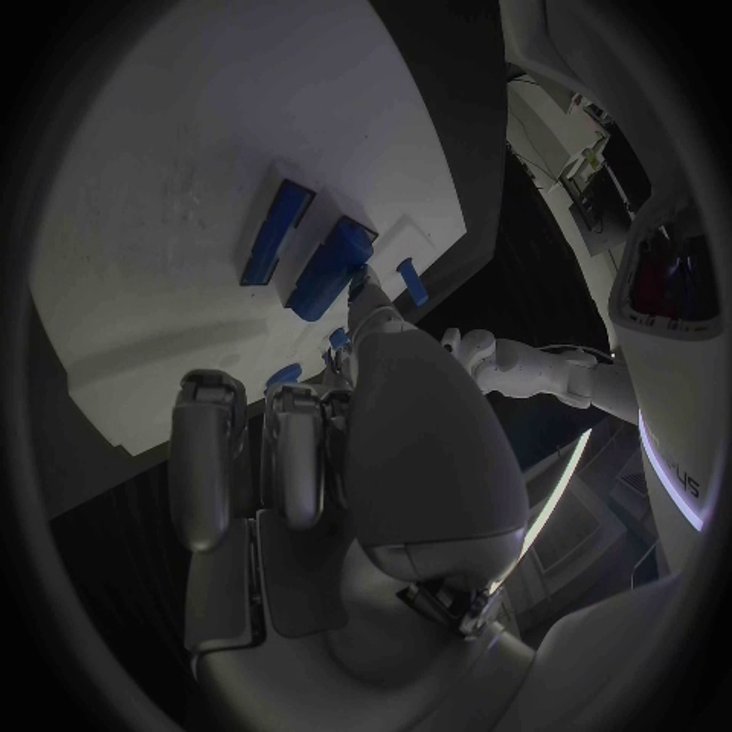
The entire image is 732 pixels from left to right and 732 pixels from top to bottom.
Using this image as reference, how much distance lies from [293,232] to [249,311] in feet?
0.240

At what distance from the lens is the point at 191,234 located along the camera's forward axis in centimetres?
6.6

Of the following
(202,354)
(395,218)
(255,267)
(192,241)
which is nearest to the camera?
(192,241)

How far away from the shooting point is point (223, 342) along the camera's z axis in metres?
0.128

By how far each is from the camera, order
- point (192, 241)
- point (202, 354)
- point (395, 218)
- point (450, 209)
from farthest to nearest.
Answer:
point (450, 209) > point (395, 218) > point (202, 354) > point (192, 241)

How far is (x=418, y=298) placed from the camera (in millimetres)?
207

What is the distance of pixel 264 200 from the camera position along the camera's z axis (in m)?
0.075

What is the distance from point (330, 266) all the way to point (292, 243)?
0.024 meters

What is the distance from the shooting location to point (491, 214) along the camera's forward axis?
0.817 feet

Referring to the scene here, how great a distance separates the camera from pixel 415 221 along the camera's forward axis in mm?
168

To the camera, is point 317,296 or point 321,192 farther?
point 317,296

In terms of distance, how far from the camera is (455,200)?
169 mm

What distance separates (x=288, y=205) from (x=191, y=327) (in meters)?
0.095

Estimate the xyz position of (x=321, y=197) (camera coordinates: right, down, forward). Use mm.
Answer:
(-19, -64, 84)

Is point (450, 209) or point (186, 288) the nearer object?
point (186, 288)

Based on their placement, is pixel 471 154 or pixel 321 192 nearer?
pixel 321 192

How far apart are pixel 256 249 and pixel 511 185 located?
4.958 ft

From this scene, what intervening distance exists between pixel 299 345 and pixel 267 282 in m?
0.154

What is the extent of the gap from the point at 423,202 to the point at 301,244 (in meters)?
0.114

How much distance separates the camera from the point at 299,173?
7.3cm

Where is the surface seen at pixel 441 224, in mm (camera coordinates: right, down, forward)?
(90, -126, 198)

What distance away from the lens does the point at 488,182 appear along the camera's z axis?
0.167m

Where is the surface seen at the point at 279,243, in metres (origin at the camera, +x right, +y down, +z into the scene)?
(-0.040, -0.049, 0.090)
